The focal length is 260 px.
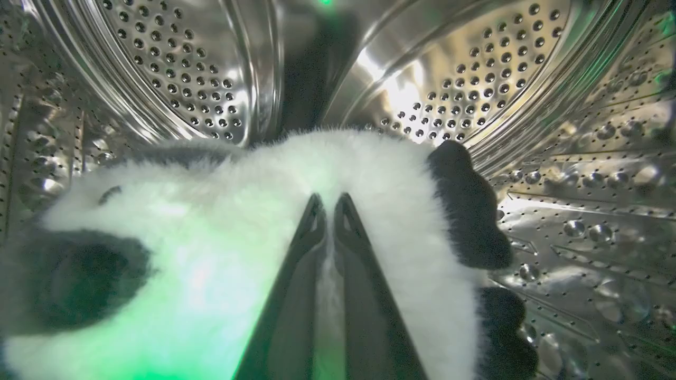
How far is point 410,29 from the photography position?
0.249m

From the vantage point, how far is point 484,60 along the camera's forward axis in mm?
261

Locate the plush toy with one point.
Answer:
[227, 221]

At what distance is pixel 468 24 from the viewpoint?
251 mm

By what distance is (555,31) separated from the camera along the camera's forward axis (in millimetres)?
238

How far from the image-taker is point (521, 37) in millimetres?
243

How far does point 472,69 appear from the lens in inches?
10.56
